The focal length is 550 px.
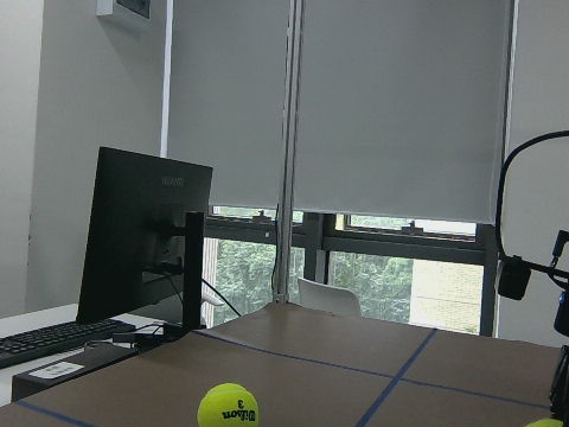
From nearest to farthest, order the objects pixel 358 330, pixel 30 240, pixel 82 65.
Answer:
pixel 358 330
pixel 30 240
pixel 82 65

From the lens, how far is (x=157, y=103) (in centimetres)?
286.9

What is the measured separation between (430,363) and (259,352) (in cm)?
30.6

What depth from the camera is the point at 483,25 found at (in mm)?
2368

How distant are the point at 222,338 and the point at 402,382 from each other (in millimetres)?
348

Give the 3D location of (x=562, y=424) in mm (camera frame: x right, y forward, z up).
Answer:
(249, 502, -189)

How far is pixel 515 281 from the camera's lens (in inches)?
19.89

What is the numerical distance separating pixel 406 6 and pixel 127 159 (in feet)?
6.174

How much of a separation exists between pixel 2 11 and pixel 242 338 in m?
1.870

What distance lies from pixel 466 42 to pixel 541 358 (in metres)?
1.707

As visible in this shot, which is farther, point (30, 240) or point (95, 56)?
point (95, 56)

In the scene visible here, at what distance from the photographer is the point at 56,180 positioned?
7.432 feet

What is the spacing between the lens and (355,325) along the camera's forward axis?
1.225m

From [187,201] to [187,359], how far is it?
0.474 meters

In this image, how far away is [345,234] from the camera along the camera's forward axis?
9.340 feet

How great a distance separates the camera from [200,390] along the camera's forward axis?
782mm

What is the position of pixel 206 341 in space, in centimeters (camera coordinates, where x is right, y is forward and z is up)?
(-14.3, 102.0, -23.5)

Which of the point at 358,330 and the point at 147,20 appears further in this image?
the point at 147,20

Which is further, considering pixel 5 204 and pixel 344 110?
pixel 344 110

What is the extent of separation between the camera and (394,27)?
249.9 centimetres

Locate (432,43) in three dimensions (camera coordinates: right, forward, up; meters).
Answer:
(0.657, 2.444, 0.758)

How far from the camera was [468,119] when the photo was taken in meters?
2.404

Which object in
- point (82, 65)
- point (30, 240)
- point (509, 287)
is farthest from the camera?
point (82, 65)
